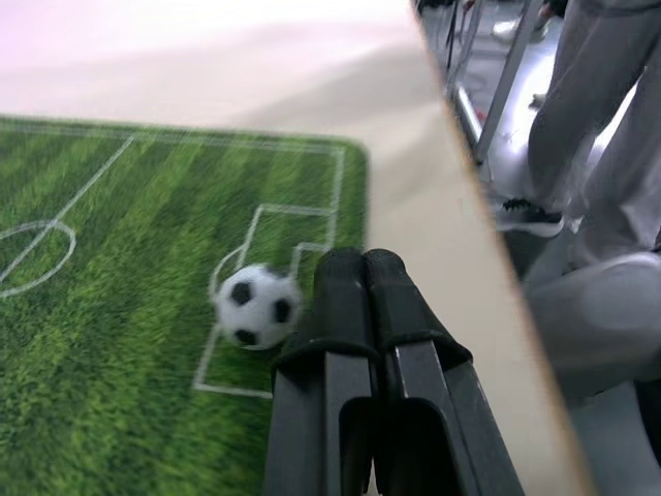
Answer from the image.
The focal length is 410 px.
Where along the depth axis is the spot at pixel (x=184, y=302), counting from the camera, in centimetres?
Maybe 11.8 centimetres.
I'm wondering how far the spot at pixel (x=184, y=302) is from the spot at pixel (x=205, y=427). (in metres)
About 0.036 metres apart.
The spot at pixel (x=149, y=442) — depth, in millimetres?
Roughly 93 millimetres.
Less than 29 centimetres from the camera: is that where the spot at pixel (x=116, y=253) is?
Yes.
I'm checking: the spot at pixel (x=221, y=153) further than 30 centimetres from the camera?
No.
